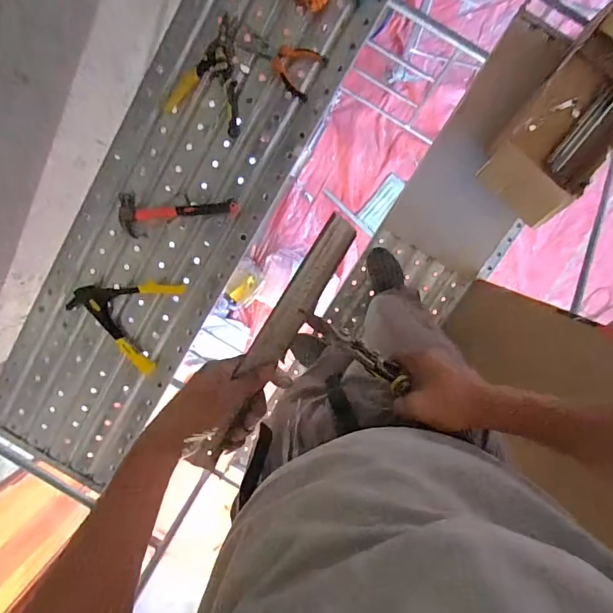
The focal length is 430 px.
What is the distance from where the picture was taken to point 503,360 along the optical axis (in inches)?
47.26

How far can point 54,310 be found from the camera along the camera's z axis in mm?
1022

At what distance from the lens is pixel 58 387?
3.478 ft

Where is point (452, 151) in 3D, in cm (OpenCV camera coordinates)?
(41.4, -44.1, 122.3)

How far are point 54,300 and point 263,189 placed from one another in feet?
1.84

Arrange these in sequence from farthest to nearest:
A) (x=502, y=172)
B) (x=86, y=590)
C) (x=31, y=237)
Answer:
(x=502, y=172), (x=31, y=237), (x=86, y=590)

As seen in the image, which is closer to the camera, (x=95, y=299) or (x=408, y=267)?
(x=95, y=299)

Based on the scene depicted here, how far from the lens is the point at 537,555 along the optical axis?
23.0 centimetres

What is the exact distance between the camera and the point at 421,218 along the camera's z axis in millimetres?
1297

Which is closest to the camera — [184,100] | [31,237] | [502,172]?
[184,100]

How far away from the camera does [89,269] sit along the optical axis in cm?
99.5

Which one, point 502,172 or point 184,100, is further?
point 502,172

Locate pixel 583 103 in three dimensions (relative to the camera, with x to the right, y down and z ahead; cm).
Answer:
(76.7, -56.1, 119.1)

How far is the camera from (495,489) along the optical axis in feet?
1.13

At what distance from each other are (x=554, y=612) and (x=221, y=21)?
3.418ft

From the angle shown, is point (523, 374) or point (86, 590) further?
point (523, 374)

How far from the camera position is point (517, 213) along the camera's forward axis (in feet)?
4.03

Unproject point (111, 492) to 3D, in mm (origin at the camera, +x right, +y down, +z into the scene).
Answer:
(-185, 178, 410)

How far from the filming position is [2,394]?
3.481 feet

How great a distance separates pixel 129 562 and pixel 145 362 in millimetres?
677

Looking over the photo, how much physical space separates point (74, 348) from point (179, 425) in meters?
0.72

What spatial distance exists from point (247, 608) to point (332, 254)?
1.125 ft

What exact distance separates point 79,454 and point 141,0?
1079 millimetres
